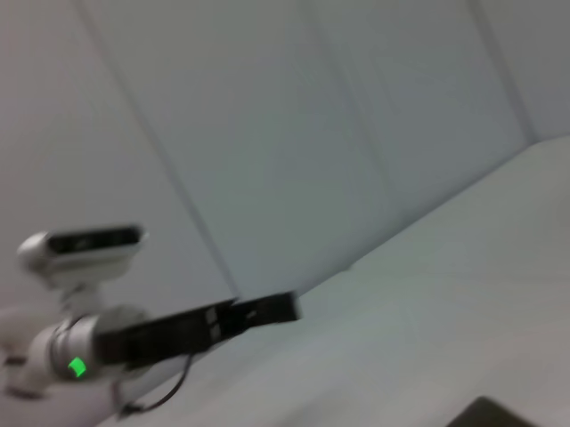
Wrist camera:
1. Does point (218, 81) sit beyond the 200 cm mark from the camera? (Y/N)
N
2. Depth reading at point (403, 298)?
73.5 cm
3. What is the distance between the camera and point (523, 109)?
120.0 cm
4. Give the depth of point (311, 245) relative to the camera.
99.6 cm
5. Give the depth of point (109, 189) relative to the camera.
84.8 cm
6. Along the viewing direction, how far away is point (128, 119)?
86.3 cm
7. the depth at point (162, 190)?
88.4 cm
